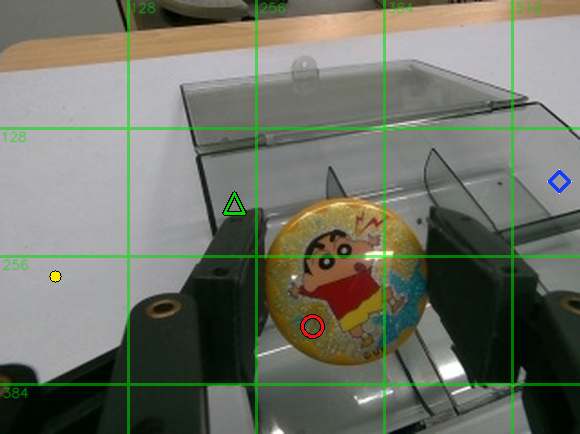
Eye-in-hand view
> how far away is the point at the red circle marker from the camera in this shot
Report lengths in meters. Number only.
0.087
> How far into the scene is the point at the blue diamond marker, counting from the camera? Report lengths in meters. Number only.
0.201
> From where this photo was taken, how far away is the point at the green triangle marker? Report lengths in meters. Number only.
0.196
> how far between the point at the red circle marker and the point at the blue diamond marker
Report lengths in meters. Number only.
0.183
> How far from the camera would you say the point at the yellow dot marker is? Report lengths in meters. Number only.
0.182
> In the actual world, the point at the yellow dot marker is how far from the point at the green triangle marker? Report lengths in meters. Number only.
0.087
